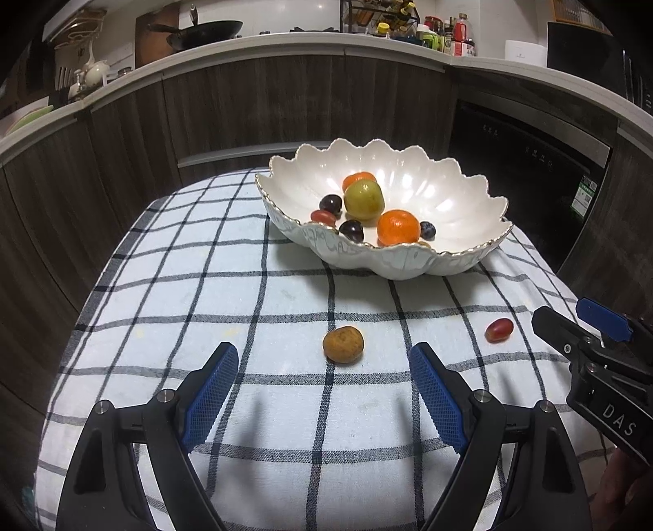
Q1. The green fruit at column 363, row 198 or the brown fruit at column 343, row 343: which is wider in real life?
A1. green fruit

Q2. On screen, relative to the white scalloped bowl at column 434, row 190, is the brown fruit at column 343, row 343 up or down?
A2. down

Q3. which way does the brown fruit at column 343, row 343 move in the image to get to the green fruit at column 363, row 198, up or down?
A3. up

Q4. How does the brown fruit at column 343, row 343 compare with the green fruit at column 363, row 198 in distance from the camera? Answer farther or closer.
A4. closer

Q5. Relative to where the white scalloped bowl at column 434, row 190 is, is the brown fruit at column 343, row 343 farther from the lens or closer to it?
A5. closer

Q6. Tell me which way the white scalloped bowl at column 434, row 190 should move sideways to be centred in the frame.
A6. left

